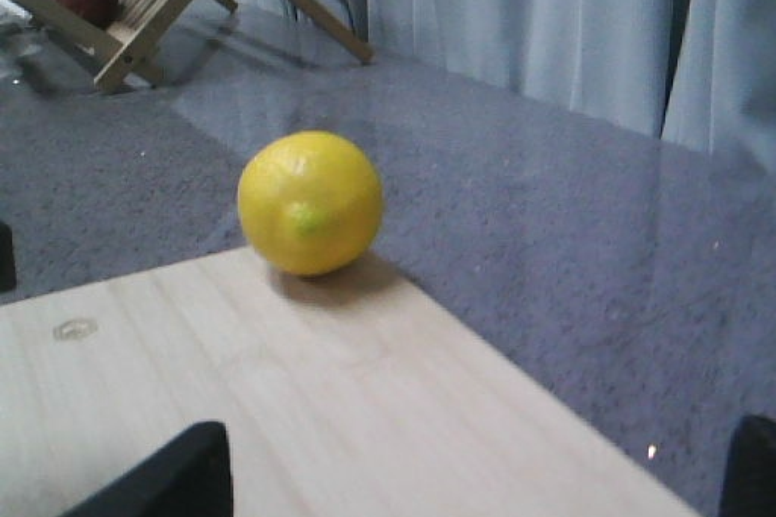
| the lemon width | 0.062 meters |
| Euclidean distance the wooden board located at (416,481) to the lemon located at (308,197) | 0.132 meters |
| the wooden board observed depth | 0.237 meters |
